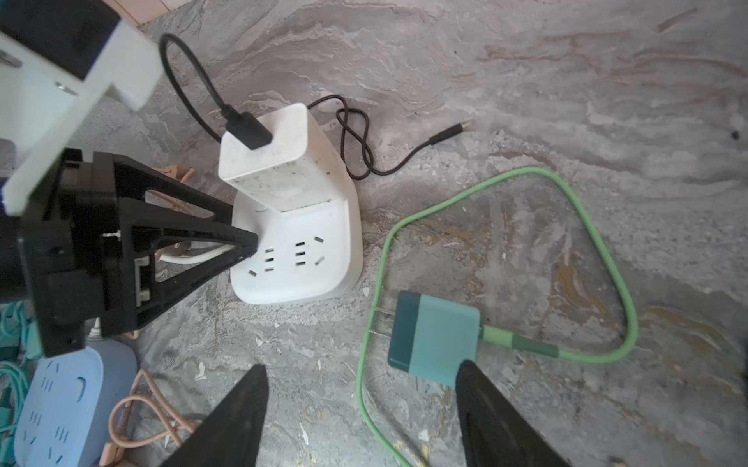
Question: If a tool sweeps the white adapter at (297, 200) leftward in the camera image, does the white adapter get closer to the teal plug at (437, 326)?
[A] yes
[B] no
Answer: [B]

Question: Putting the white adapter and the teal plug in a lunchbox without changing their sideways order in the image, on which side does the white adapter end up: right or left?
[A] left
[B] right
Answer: [A]

